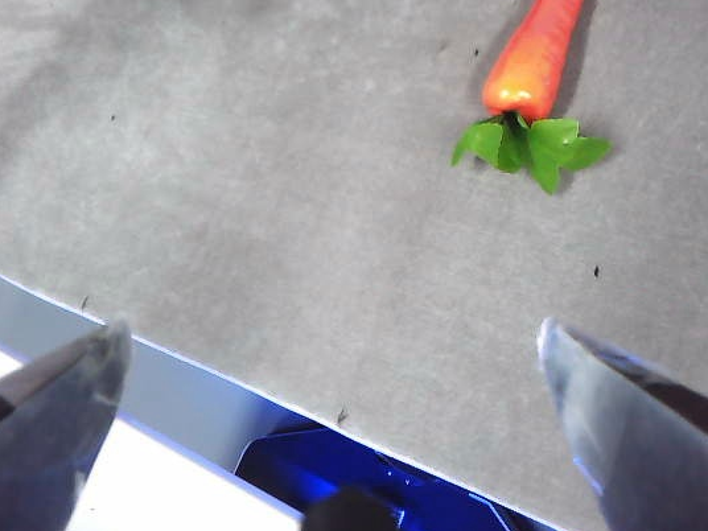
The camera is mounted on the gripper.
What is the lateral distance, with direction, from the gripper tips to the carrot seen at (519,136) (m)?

0.103 right

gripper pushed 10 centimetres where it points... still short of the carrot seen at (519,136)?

Yes

